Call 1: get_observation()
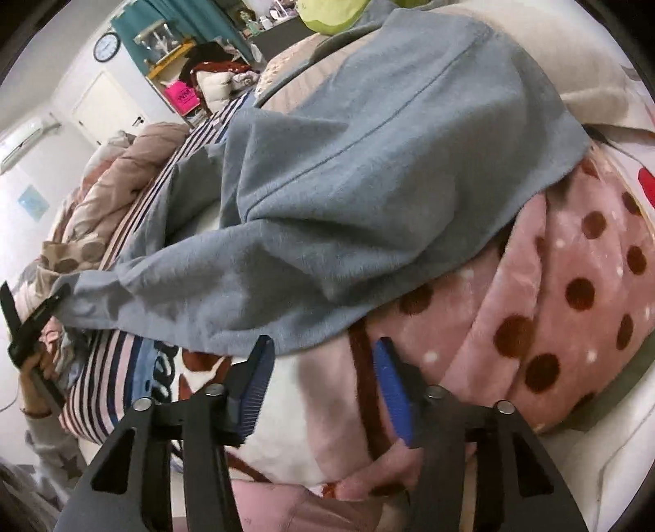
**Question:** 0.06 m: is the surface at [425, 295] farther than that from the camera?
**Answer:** Yes.

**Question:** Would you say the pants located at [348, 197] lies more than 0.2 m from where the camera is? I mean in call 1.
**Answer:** No.

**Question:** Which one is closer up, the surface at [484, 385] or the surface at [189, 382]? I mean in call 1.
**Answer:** The surface at [484, 385].

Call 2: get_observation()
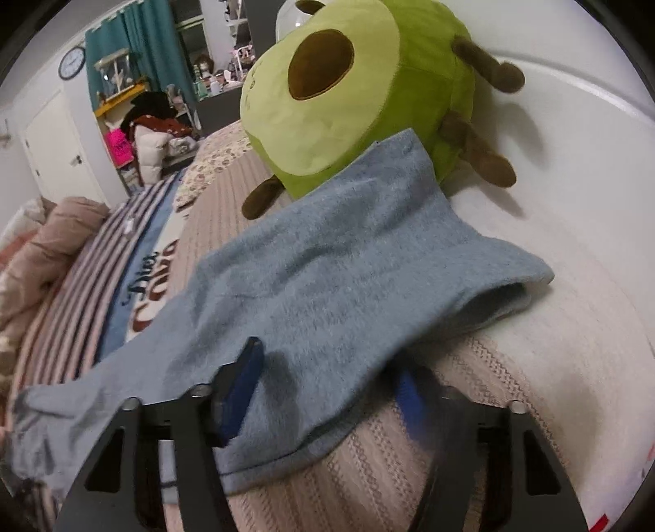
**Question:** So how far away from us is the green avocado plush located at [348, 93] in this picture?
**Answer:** 0.172 m.

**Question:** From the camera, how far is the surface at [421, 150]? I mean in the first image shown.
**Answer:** 0.091 m.

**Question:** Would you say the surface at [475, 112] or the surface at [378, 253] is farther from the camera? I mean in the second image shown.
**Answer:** The surface at [475, 112].

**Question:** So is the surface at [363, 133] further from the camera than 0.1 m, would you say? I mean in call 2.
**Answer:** Yes.

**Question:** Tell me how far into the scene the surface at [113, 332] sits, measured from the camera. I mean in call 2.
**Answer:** 0.317 m.

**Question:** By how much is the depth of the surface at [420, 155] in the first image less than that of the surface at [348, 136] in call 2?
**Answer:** 0.094 m.

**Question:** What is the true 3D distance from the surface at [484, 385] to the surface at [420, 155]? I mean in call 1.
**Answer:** 0.100 m.

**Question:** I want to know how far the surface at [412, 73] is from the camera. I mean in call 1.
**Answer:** 0.100 m.

